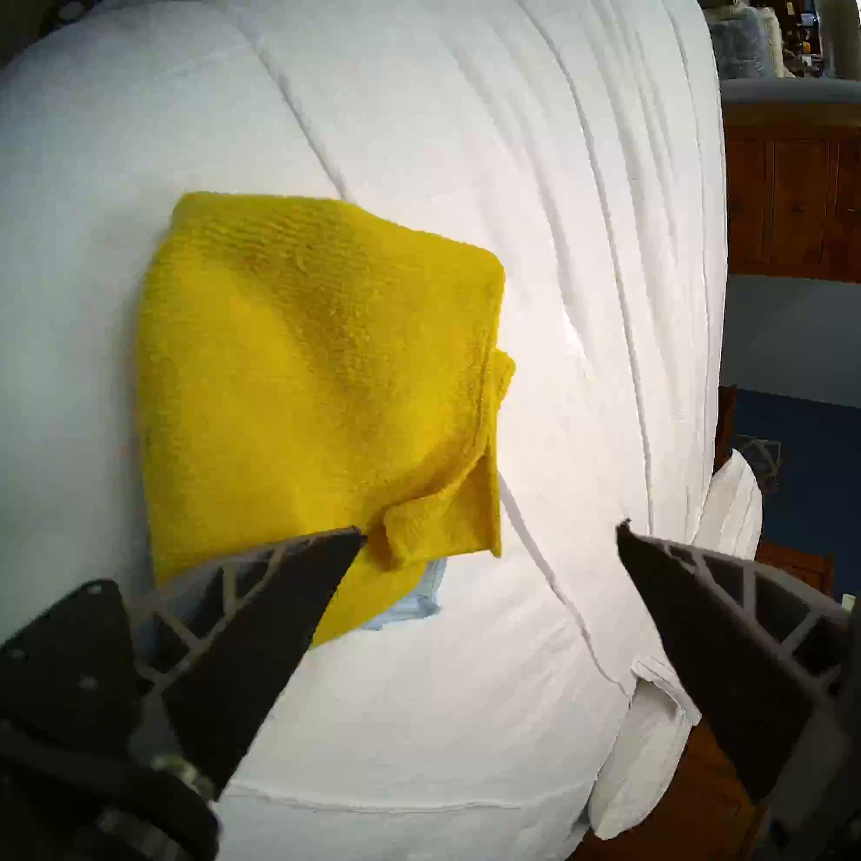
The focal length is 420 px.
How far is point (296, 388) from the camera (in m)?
0.12
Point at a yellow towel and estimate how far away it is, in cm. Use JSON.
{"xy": [325, 375], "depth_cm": 12.6}
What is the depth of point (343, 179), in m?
0.16
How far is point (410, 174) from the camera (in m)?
0.19
